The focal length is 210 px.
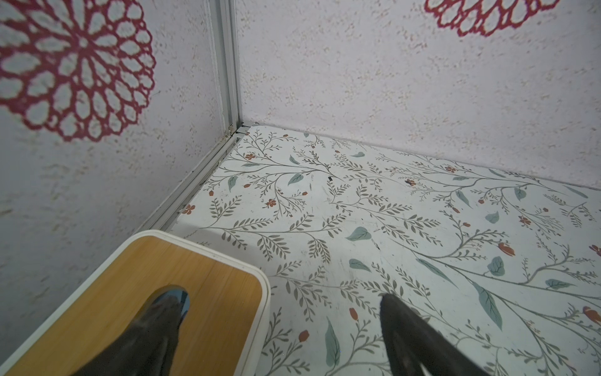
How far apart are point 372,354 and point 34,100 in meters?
0.342

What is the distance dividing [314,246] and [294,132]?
0.252m

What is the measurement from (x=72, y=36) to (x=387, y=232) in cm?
37.4

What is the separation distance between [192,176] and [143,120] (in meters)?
0.131

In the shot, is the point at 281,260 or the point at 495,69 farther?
the point at 495,69

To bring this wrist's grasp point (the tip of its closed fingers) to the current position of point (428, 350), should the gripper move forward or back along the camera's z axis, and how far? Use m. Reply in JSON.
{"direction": "back", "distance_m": 0.029}

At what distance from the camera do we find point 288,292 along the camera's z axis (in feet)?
0.671

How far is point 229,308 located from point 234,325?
0.010 metres

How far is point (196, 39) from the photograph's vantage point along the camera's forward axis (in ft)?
1.127

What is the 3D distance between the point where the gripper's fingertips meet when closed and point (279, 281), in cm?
12.4

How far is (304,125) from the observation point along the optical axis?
18.04 inches

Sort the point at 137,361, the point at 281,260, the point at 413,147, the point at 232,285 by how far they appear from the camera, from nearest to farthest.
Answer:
the point at 137,361 < the point at 232,285 < the point at 281,260 < the point at 413,147

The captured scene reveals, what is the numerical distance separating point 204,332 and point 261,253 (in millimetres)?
108

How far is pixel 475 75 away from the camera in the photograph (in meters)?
0.335

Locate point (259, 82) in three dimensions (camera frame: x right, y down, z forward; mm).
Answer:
(-47, -199, 432)

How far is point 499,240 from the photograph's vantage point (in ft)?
0.848

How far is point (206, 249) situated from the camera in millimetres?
166

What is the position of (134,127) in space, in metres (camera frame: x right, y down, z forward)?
(-0.188, -0.069, 0.267)

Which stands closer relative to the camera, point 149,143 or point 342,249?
point 342,249

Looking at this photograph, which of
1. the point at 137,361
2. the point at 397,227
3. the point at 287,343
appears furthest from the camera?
the point at 397,227

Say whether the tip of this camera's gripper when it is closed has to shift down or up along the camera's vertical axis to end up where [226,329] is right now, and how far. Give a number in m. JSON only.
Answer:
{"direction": "down", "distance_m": 0.032}

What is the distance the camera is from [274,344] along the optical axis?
17.5cm

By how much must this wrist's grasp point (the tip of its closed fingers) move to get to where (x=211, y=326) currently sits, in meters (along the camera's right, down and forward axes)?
(-0.044, 0.031, 0.037)

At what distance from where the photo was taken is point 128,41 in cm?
24.0

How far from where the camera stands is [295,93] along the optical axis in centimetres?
42.6

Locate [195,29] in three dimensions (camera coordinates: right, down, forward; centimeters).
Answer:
(-13.9, -23.3, 33.5)

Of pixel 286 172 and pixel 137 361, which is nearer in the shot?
pixel 137 361
